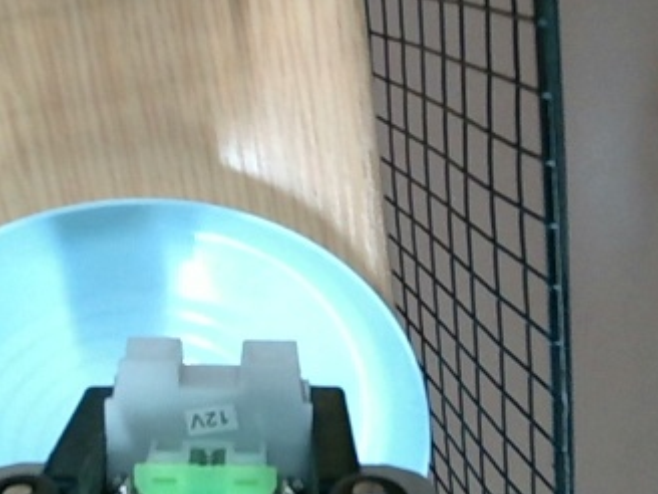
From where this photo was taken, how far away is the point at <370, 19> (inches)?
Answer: 15.0
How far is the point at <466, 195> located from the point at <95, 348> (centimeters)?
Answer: 23.0
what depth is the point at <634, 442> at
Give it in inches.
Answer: 21.2
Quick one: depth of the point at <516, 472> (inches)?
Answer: 20.7
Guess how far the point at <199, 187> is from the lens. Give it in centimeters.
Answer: 22.3
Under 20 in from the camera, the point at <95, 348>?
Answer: yes
